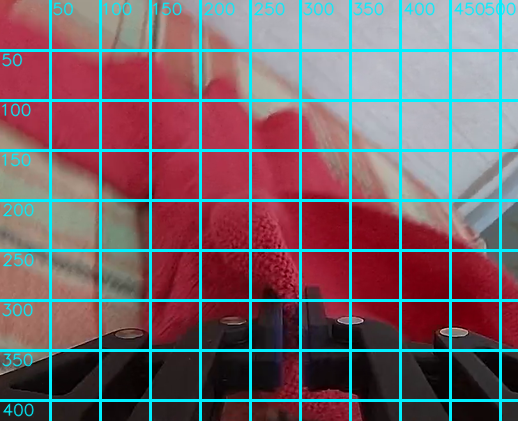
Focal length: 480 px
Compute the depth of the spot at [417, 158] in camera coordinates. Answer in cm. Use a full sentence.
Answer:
The camera sees the spot at [417, 158] at a depth of 76.0 cm.
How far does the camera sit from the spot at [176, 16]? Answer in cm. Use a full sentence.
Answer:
Relative to the camera, the spot at [176, 16] sits at a depth of 44.7 cm.
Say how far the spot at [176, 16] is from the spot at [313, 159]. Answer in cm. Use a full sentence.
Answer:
The spot at [176, 16] and the spot at [313, 159] sit about 21.5 cm from each other.
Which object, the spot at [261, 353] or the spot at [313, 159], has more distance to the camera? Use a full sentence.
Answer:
Of the spot at [261, 353] and the spot at [313, 159], the more distant from the viewpoint is the spot at [313, 159].
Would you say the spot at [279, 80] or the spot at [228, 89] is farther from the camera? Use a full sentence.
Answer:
Comparing how far the spot at [279, 80] and the spot at [228, 89] are from the camera, the farther is the spot at [279, 80].
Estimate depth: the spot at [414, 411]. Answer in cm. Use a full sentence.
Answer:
In this image, the depth of the spot at [414, 411] is roughly 6.6 cm.
